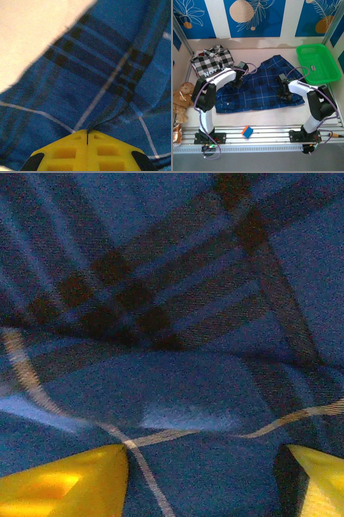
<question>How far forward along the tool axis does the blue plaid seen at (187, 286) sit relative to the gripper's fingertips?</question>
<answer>10 millimeters.</answer>
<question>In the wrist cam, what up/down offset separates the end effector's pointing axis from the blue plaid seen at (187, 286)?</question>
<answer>53 millimeters up.</answer>
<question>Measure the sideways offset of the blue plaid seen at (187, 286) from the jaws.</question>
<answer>5 millimeters left.</answer>
